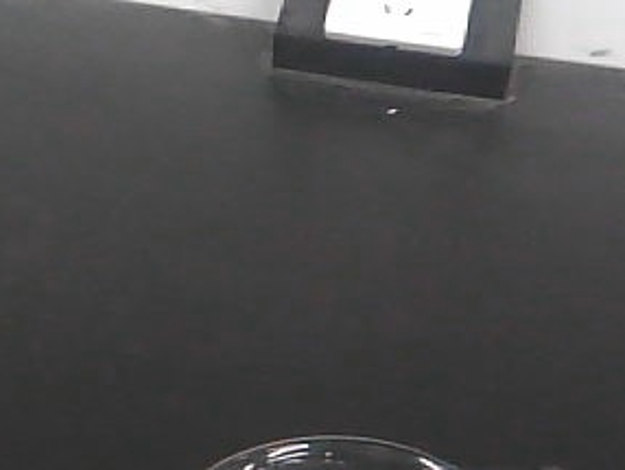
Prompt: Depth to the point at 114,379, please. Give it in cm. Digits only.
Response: 39.2

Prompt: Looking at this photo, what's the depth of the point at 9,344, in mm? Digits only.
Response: 405

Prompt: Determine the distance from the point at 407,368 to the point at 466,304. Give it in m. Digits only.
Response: 0.057

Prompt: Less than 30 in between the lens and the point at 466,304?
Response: Yep.

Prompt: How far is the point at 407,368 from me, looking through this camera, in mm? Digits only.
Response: 415

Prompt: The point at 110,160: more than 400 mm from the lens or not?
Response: Yep.

